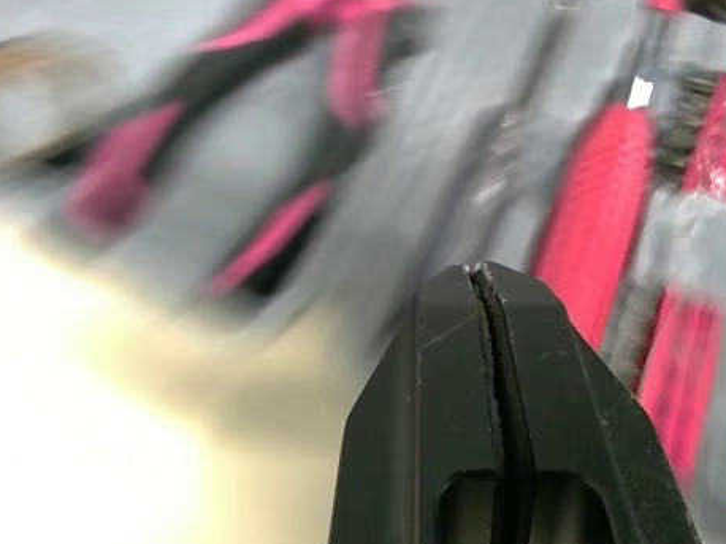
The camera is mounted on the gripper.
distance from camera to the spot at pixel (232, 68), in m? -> 0.169 metres.
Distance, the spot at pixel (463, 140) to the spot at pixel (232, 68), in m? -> 0.065 metres.
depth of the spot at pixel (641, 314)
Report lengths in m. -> 0.153 metres.
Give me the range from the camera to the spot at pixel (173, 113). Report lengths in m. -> 0.161 metres.
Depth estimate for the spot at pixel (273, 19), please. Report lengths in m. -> 0.177 metres.
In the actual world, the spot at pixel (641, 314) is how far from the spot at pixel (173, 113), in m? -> 0.129 metres.
